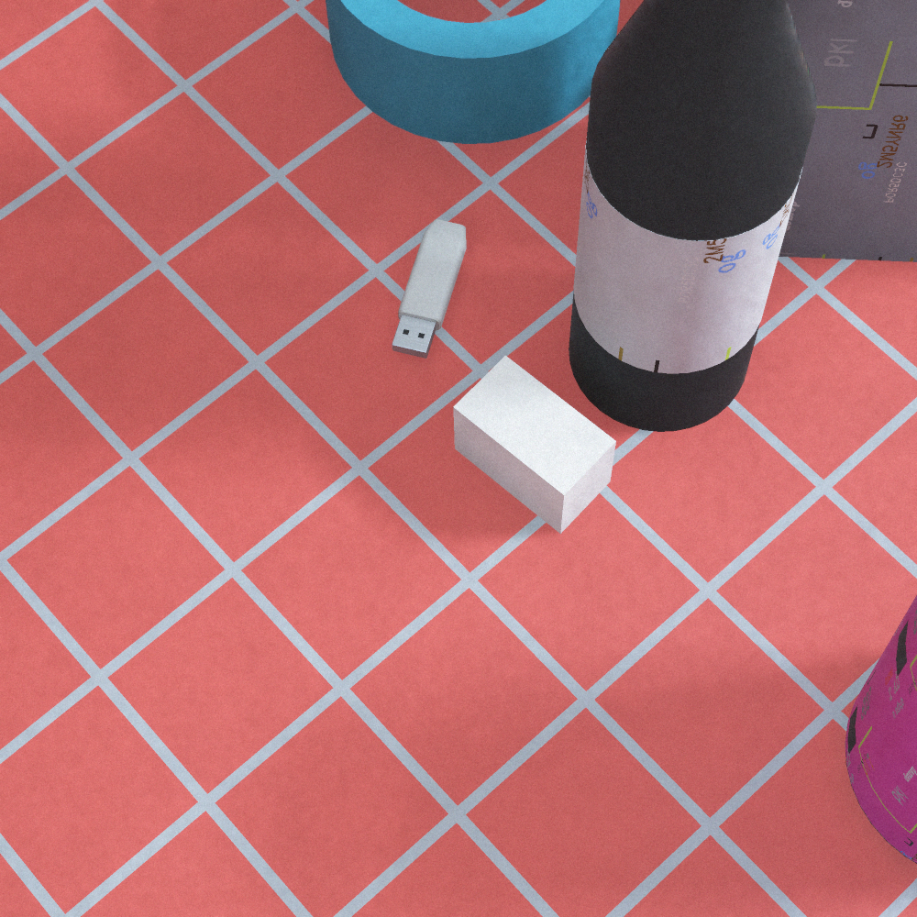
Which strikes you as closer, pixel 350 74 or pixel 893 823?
pixel 893 823

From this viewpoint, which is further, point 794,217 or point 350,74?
point 350,74

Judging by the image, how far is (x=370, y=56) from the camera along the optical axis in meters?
0.62

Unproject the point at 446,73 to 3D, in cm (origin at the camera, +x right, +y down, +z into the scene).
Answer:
(-0.4, -12.9, 60.9)

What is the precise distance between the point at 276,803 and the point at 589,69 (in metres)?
0.28

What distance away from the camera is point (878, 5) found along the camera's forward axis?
0.50 metres

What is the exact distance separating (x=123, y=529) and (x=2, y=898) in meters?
0.12

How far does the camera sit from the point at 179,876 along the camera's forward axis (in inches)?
20.95

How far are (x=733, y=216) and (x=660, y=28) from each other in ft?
0.20

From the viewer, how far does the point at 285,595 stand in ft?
1.87

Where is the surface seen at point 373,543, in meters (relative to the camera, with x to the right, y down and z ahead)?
(-0.027, 0.027, 0.577)

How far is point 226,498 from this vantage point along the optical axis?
1.919ft

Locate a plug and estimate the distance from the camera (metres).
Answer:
(429, 287), 0.609 metres

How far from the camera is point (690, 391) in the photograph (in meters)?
0.57

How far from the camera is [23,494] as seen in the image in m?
0.59

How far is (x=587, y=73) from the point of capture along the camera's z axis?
0.64m

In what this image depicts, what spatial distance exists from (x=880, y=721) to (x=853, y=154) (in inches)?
7.13

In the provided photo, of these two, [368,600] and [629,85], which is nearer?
[629,85]
